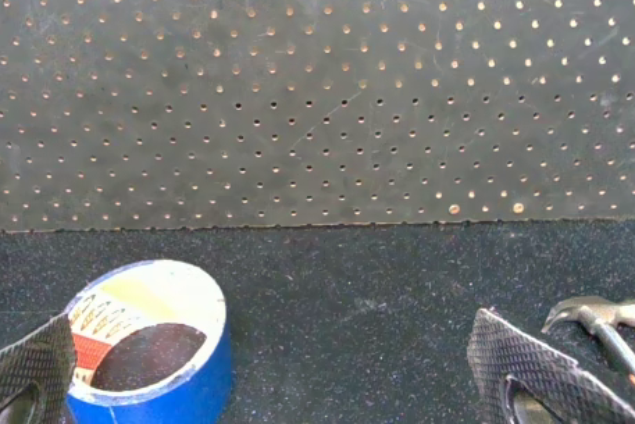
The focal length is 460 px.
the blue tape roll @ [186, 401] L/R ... Left
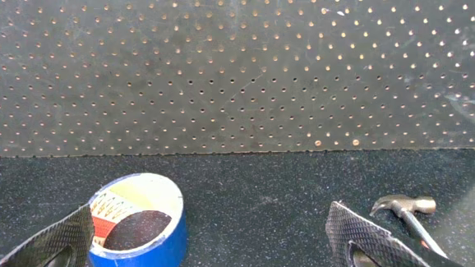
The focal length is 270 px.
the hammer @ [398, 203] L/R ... Right
